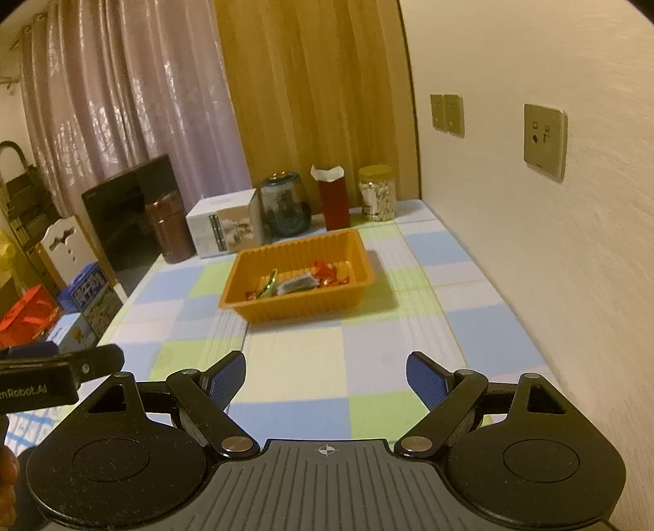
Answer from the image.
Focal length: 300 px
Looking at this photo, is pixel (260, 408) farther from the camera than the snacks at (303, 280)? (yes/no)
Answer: no
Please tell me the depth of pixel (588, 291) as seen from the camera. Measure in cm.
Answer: 26.2 cm
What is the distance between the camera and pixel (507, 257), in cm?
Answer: 45.9 cm
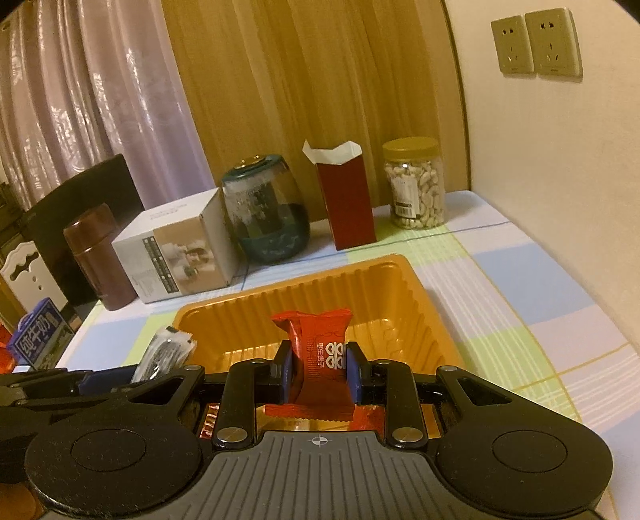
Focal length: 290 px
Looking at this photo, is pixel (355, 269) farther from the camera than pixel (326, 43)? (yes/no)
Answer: no
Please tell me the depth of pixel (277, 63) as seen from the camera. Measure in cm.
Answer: 41.8 cm
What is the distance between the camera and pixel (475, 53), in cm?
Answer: 35.3 cm
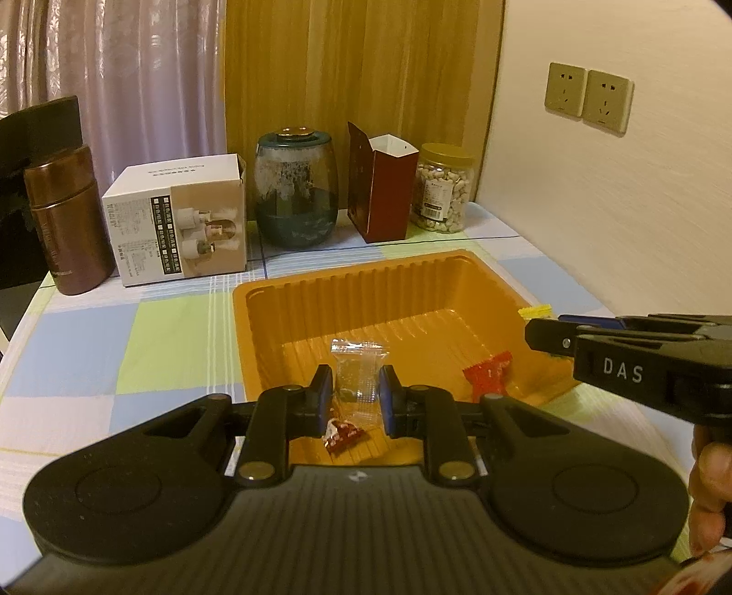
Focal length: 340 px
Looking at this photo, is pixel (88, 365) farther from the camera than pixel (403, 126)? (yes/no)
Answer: no
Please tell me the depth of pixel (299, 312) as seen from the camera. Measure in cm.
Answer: 33.9 cm
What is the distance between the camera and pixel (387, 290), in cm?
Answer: 36.6 cm
